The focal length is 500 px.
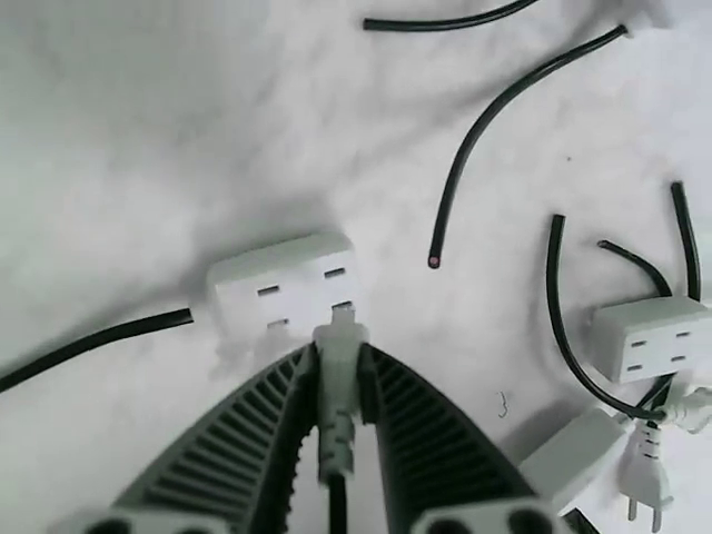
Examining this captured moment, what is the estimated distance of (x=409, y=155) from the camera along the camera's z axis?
0.619 ft

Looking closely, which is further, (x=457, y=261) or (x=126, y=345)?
(x=457, y=261)

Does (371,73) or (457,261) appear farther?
(457,261)

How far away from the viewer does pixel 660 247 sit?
0.23 m

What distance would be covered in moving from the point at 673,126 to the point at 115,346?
0.24 m

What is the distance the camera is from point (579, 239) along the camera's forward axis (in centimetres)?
21.9

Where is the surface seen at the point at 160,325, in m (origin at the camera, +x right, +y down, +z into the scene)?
(-0.067, 0.020, 0.174)

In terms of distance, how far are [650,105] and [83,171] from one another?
0.721 ft

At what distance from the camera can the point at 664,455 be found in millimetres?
266

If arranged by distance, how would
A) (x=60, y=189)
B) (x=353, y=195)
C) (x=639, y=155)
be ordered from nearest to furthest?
(x=60, y=189)
(x=353, y=195)
(x=639, y=155)

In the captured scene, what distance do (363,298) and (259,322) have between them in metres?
0.04

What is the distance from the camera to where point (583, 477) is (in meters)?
0.22

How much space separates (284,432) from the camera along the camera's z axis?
9.6cm

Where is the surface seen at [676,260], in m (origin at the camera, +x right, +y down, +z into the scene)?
(0.151, -0.003, 0.237)

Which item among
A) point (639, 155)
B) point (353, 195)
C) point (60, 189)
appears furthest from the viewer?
point (639, 155)

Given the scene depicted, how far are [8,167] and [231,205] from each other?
0.07m

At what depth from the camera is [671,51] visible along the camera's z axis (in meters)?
0.21

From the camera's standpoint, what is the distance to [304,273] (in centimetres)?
17.4

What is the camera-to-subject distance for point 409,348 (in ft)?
0.69

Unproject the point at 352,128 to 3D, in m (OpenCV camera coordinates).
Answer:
(-0.001, -0.050, 0.181)

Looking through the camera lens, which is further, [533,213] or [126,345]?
[533,213]

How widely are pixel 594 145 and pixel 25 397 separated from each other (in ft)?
0.77

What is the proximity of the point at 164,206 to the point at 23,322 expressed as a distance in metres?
0.06
